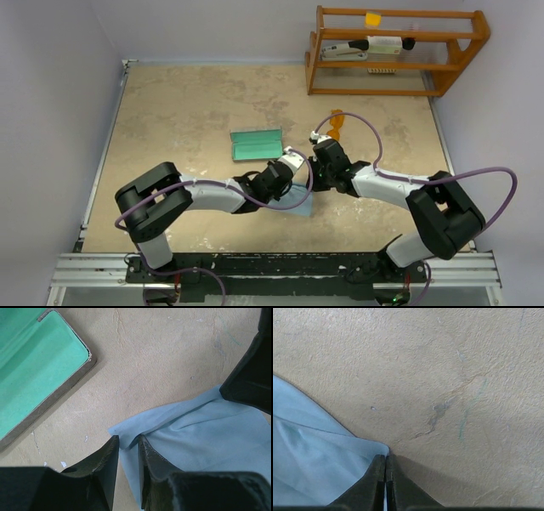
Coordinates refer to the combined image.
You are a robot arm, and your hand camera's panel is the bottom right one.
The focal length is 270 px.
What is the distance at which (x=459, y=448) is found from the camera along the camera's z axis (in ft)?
0.461

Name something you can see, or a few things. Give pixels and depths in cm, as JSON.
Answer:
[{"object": "cloth", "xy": [296, 450], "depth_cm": 15.9}]

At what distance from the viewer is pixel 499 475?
140mm

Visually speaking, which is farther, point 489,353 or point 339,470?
point 339,470

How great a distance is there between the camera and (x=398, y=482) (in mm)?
99

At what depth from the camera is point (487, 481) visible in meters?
0.142

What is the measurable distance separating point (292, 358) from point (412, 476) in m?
0.096

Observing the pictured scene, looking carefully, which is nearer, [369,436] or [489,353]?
[489,353]

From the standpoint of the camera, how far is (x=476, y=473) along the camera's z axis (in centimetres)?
14.2

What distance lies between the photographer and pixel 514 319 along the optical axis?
0.399ft

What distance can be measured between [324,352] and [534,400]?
0.356 ft

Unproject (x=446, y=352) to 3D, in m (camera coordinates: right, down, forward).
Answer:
(0.018, -0.027, 0.130)

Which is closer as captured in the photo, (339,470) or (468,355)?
(468,355)

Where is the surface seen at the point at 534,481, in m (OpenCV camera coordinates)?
(0.065, 0.037, 0.137)

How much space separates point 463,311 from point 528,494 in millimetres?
97

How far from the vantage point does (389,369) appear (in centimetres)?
13.8

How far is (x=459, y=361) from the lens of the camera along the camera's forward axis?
0.130 metres

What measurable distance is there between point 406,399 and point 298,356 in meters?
0.066
